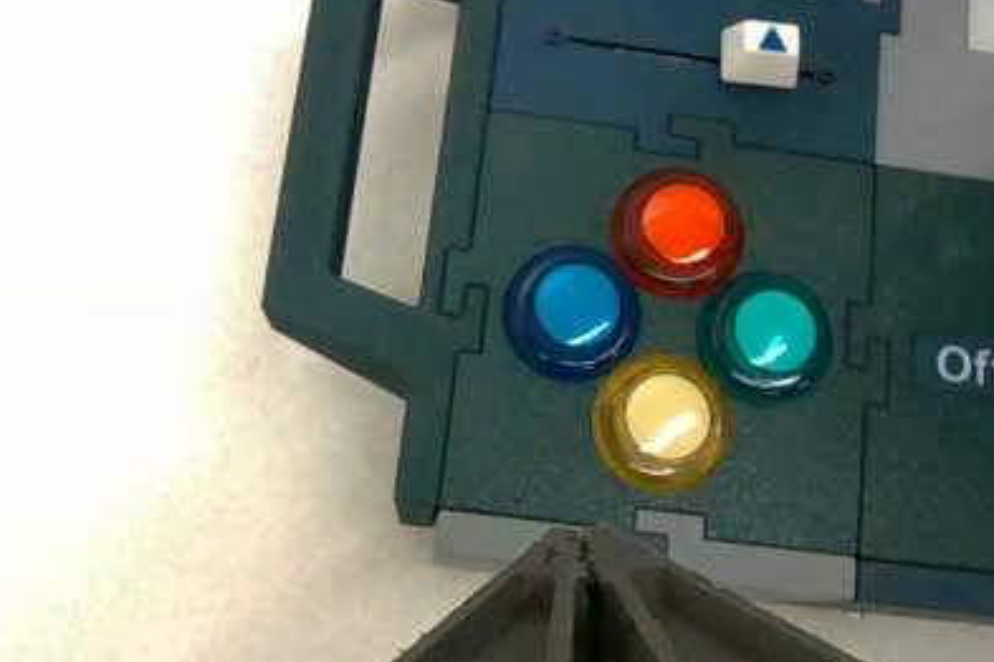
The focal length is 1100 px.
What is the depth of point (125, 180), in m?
0.348
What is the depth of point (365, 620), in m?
0.329
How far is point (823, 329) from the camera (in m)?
0.261
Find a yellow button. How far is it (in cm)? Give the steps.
Pixel: (658, 403)
Edges: (593, 421), (729, 421)
Size in pixels = 729 - 593 = 136 px
Actual size ≈ 3.2 cm
Depth = focal length * actual size / size in pixels = 1100 * 3.2 / 136 = 25.9 cm
